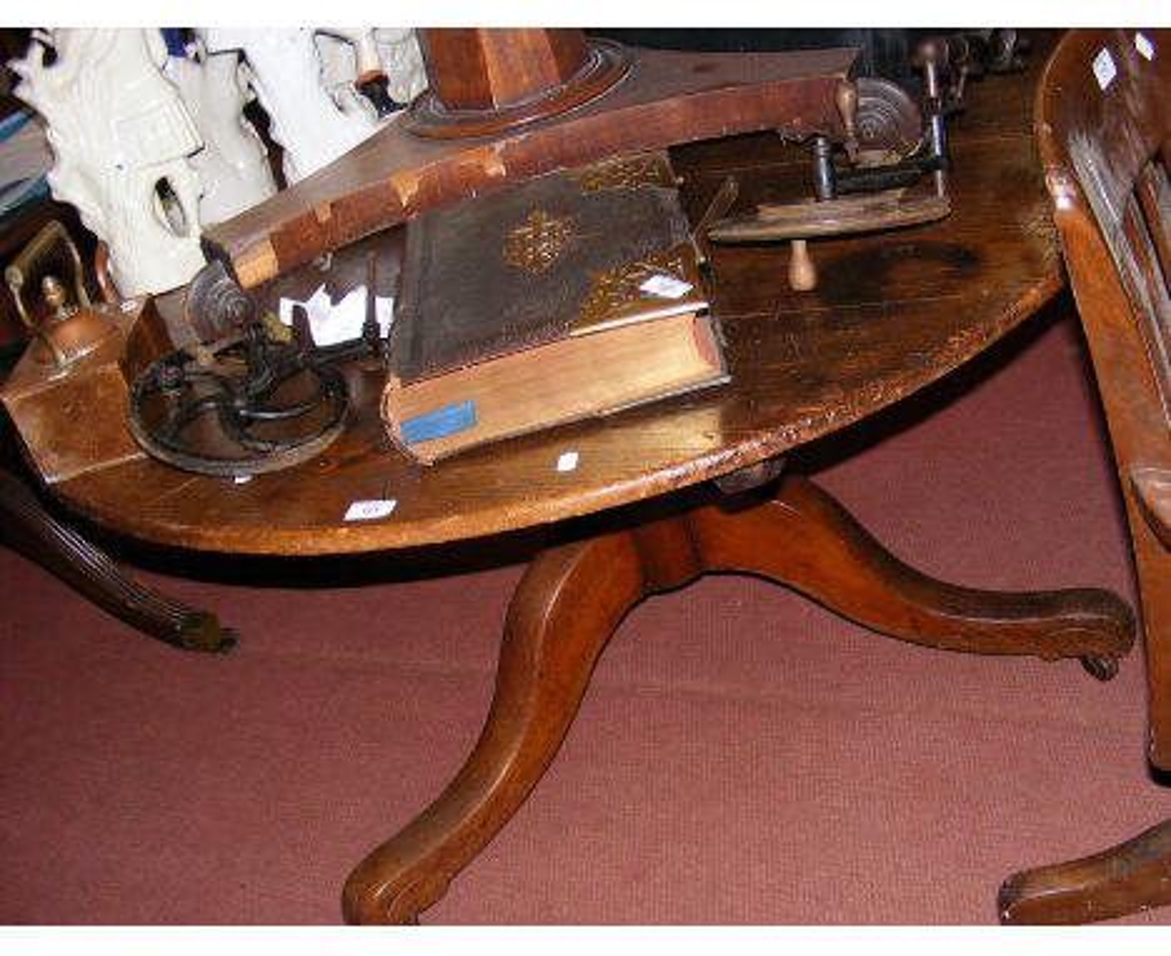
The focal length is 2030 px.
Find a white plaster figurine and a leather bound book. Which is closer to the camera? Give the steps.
White plaster figurine: at (121, 151), depth ≈ 215.1 cm
Leather bound book: at (546, 309), depth ≈ 184.3 cm
Compare the depths: 184.3 < 215.1
Closer: leather bound book
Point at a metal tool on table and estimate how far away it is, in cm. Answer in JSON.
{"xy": [246, 386], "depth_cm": 199.0}
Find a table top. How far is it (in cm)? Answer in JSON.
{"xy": [691, 434], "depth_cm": 180.0}
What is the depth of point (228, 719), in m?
3.04
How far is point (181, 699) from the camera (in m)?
3.13
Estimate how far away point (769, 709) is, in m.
2.78
